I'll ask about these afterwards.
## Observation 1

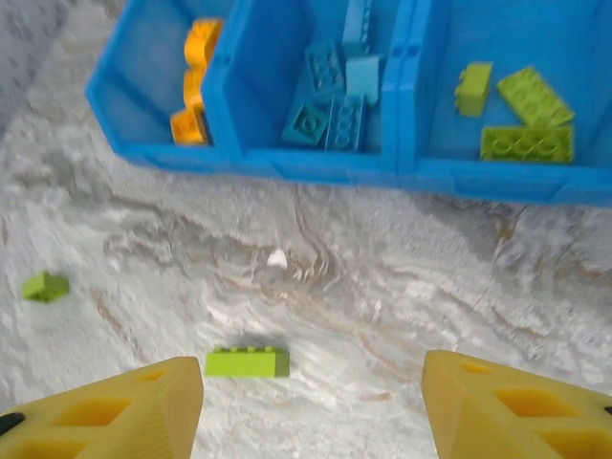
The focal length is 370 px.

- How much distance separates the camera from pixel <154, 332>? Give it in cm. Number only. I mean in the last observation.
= 37.4
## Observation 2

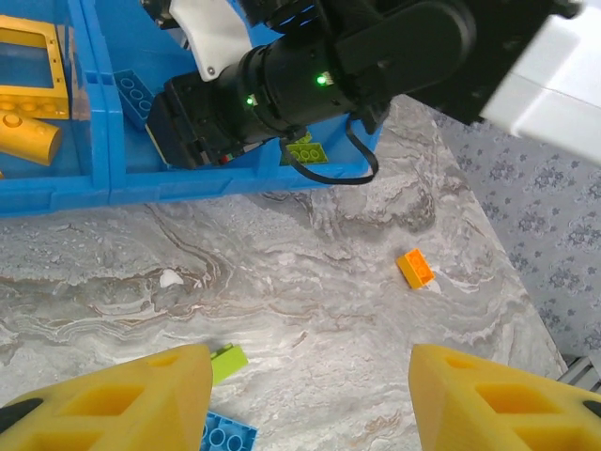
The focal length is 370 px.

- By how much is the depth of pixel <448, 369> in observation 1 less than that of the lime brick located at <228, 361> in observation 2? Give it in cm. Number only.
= 23.9
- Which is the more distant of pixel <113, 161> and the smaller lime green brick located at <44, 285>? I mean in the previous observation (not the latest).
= pixel <113, 161>
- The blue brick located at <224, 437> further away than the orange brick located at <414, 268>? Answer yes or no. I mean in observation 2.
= No.
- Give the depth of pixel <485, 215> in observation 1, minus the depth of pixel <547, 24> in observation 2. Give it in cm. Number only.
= 16.9
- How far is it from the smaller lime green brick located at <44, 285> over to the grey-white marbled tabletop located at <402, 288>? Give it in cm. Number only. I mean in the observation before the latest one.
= 37.7
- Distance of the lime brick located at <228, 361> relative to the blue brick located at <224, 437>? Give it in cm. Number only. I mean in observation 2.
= 5.9
